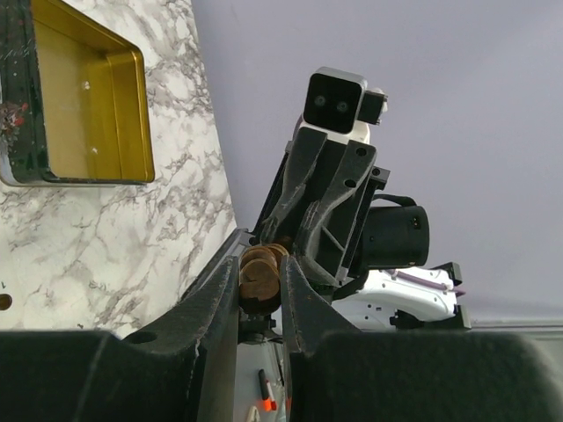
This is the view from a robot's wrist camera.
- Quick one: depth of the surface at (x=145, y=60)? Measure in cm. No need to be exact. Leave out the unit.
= 58
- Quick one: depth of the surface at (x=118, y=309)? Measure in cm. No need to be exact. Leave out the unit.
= 48
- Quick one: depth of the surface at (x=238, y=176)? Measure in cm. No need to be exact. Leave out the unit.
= 91
